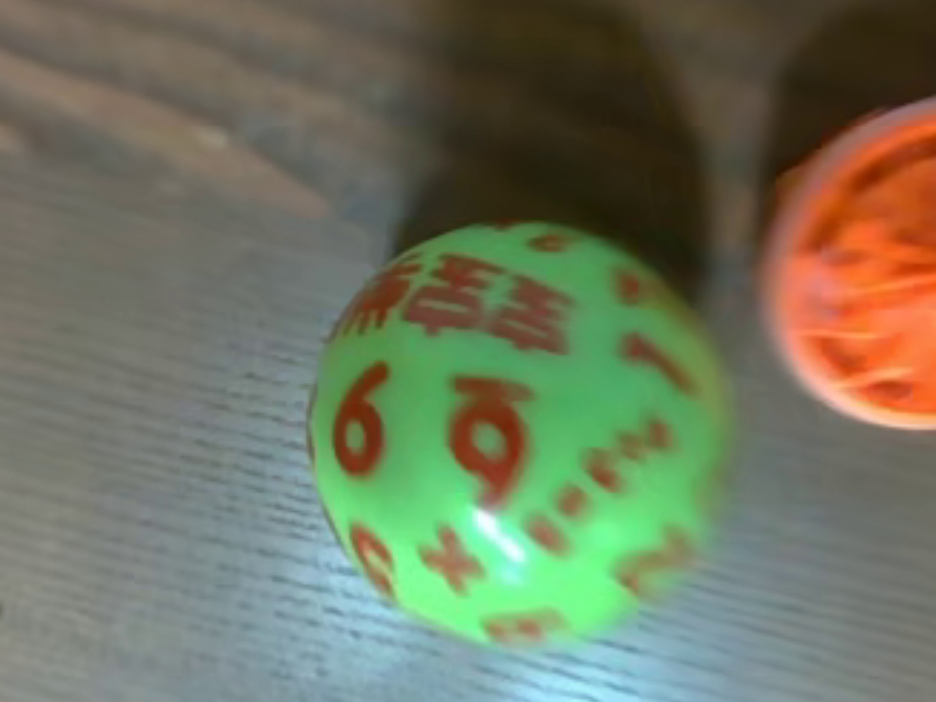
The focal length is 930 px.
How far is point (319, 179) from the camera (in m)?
0.174
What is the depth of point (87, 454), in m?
0.199
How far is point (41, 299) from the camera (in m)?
0.188
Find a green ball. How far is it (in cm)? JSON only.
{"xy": [522, 388], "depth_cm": 12.0}
